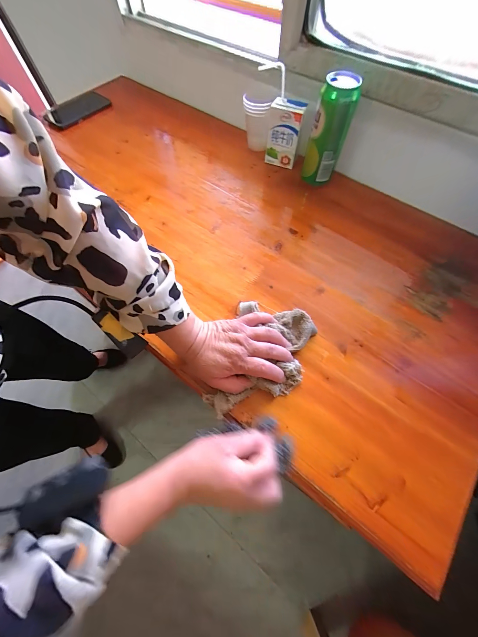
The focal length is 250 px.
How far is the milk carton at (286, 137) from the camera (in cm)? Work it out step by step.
Edges: (290, 98), (275, 166)
True span ≈ 15.0 cm
Apparent span = √((290 − 275)² + (166 − 98)²) = 70 px
Distance from the camera = focal length × true span / apparent span = 250 × 15.0 / 70 = 53.6 cm
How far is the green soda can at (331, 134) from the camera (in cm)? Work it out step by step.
Edges: (348, 71), (312, 185)
True span ≈ 23.0 cm
Apparent span = √((348 − 312)² + (185 − 71)²) = 120 px
Distance from the camera = focal length × true span / apparent span = 250 × 23.0 / 120 = 47.9 cm
